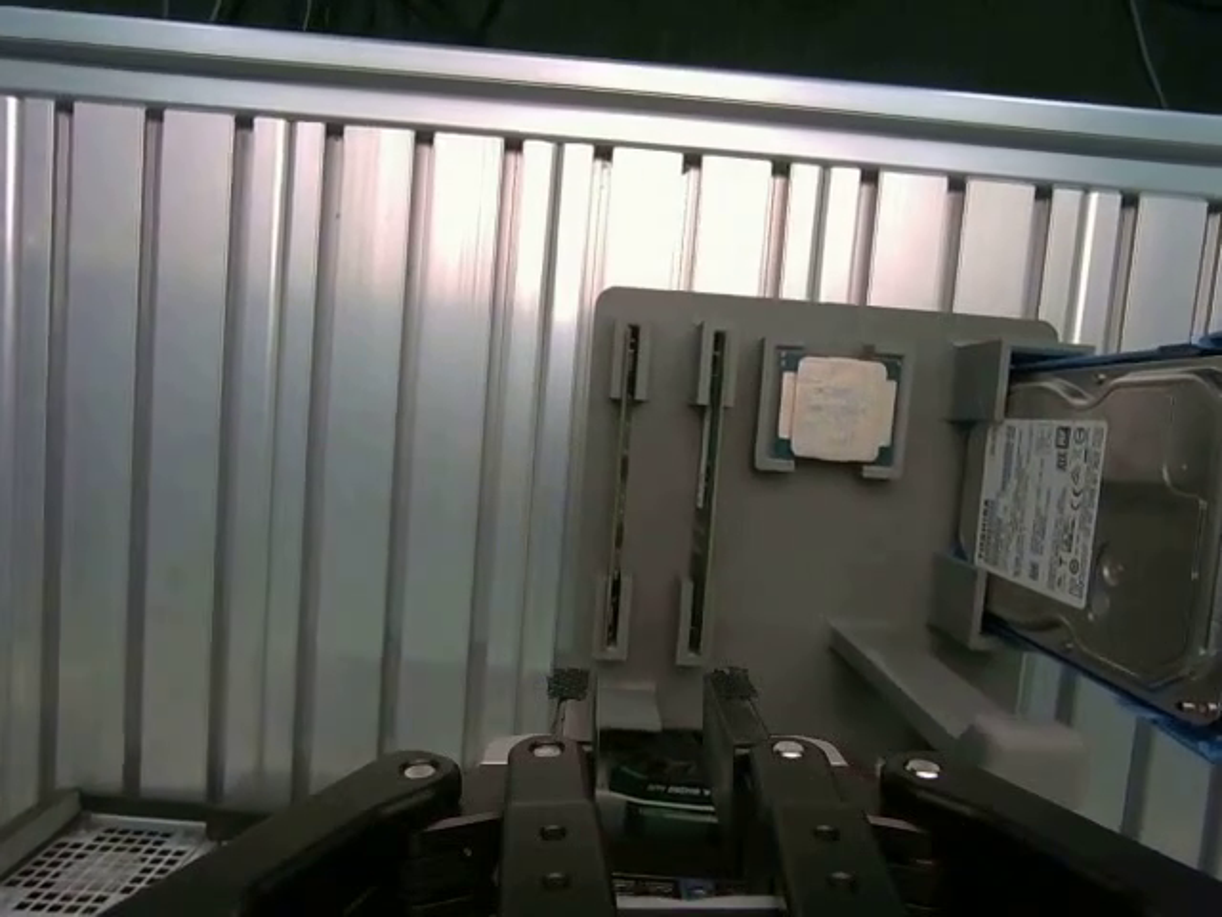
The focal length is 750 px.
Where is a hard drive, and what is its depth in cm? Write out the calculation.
Pixel: (1089, 518)
Edges: (1091, 358), (1091, 673)
Size in pixels = 673 − 358 = 315 px
Physical size ≈ 10.6 cm
Depth = focal length × physical size / size in pixels = 750 × 10.6 / 315 = 25.2 cm
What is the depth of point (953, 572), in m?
0.322
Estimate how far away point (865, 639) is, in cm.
32.4
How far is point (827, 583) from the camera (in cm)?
33.7
